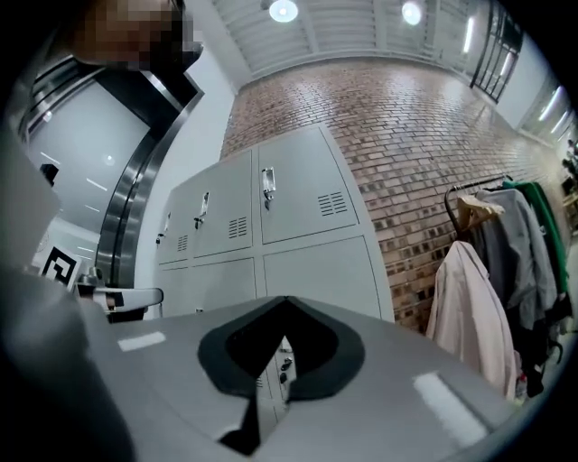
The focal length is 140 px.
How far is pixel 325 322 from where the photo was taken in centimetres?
6.3
